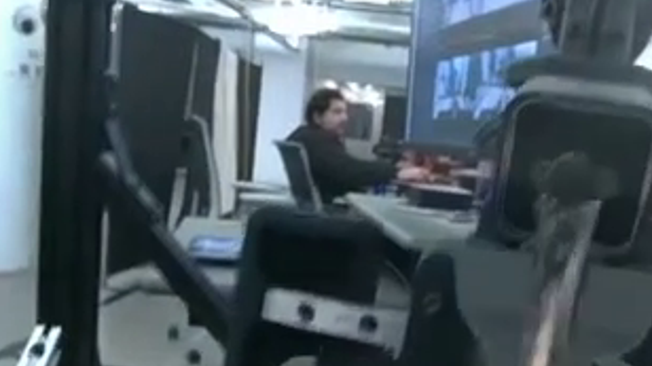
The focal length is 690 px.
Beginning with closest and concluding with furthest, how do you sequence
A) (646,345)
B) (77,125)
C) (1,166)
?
1. (646,345)
2. (77,125)
3. (1,166)

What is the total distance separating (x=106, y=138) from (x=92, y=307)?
0.124 meters

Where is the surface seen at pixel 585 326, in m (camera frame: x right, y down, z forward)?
(0.067, 0.037, 0.169)

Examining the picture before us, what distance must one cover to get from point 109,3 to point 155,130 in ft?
10.742

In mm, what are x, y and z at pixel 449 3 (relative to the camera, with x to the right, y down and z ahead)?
(212, -301, 1188)

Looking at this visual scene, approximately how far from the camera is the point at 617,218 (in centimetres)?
19.8

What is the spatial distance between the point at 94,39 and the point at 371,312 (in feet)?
1.204

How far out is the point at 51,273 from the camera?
50.5 cm

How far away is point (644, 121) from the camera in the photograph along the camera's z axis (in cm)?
19.6

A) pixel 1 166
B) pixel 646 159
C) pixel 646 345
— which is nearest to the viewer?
pixel 646 345

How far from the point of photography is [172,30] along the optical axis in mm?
3762

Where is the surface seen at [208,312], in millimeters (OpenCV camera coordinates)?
(-83, 93, 492)

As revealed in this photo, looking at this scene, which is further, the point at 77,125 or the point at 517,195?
the point at 77,125

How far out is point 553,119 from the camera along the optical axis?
0.665 feet

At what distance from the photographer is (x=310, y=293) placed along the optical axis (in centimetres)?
21.0

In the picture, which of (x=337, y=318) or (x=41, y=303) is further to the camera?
(x=41, y=303)

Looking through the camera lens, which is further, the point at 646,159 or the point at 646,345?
the point at 646,159

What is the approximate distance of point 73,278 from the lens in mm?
507

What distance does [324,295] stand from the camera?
0.685 ft

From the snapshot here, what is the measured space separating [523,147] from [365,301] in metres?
0.067

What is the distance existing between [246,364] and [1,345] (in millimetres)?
3234

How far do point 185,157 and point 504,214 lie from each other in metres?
3.529

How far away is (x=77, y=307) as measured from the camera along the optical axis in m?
0.510
